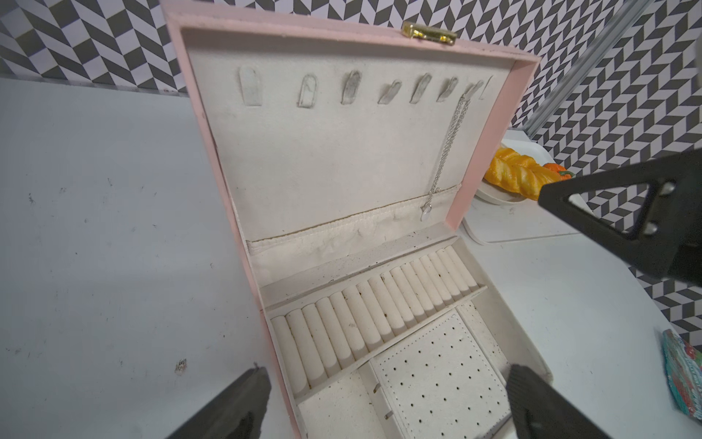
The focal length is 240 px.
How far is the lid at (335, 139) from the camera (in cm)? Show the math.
Physical span ≈ 13.5 cm
Edge pixels: (324, 224), (352, 23)
Span in pixels = sqrt((352 - 324)^2 + (224 - 23)^2) = 203 px
Distance = focal length * physical span / span in pixels = 240 * 13.5 / 203 = 16.0 cm
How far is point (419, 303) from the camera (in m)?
0.27
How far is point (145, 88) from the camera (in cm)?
37.6
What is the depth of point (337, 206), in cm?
21.4
